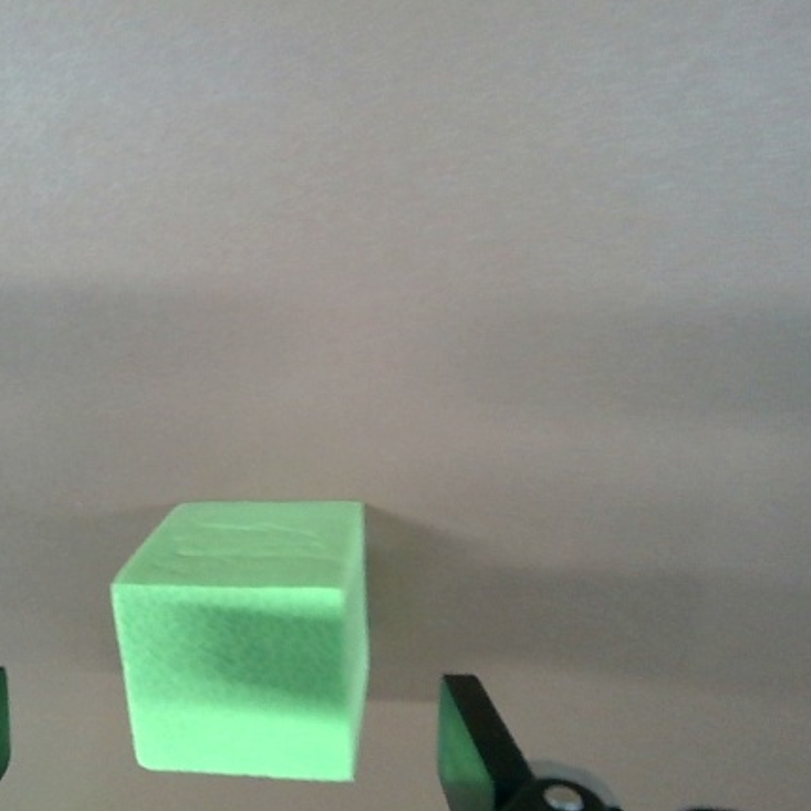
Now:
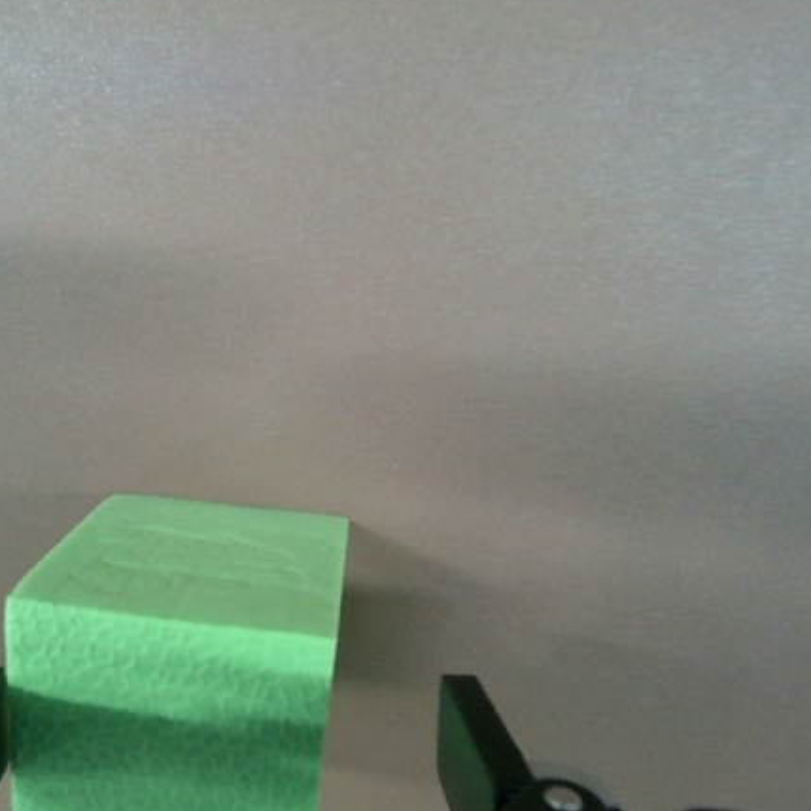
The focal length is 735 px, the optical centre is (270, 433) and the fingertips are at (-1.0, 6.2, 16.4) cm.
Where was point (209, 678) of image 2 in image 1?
[259, 626]
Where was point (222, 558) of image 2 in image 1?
[263, 542]
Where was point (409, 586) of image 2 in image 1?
[418, 549]
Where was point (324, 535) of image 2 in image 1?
[341, 516]
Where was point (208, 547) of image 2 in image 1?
[253, 535]
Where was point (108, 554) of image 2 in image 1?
[180, 548]
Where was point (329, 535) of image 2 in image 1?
[346, 516]
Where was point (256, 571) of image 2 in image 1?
[288, 548]
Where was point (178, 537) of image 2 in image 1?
[230, 530]
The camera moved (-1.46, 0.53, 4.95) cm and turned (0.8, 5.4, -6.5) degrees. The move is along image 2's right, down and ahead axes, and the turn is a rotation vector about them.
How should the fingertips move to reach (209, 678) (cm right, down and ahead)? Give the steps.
In image 1: (259, 626)
Lens distortion: small
With the camera's turn undone = (259, 626) rotated by (-0.8, -5.4, 6.5) degrees = (167, 632)
Disparity in y = 632 − 678 = -46 px
Pixels from centre = 632 − 433 = 199 px
Depth = (focal length × move down − pixels from centre × move ahead) / disparity = (735 × 0.53 − 199 × 4.95) / (-46) = (389.55 − 985.05) / (-46) = -595.5 / (-46) = 12.9 cm
Right of the camera = (x − centre x) × depth / focal length = (209 − 270) × 12.9 / 735 = -1.1 cm
Down from the camera = (y − centre y) × depth / focal length = (678 − 433) × 12.9 / 735 = 4.3 cm
Offset = (right, down, depth) − fingertips = (-1.1, 4.3, 12.9) − (-1.0, 6.2, 16.4) = (-0.1, -1.9, -3.5) cm
Between the fingers? no
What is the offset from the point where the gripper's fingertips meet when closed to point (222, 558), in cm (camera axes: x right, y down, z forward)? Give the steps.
In image 1: (263, 542)
Lens distortion: small
With the camera's turn undone = (263, 542) rotated by (-0.8, -5.4, 6.5) degrees = (180, 548)
Disparity in x = 180 − 222 = -42 px
Pixels from centre = 180 − 270 = -90 px
Depth = (focal length × move right − pixels from centre × move ahead) / disparity = (735 × (-1.46) − (-90) × 4.95) / (-42) = (-1073.1 − (-445.5)) / (-42) = -627.6 / (-42) = 14.9 cm
Right of the camera = (x − centre x) × depth / focal length = (222 − 270) × 14.9 / 735 = -1.0 cm
Down from the camera = (y − centre y) × depth / focal length = (558 − 433) × 14.9 / 735 = 2.5 cm
Offset = (right, down, depth) − fingertips = (-1.0, 2.5, 14.9) − (-1.0, 6.2, 16.4) = (0.0, -3.7, -1.5) cm
Between the fingers? no
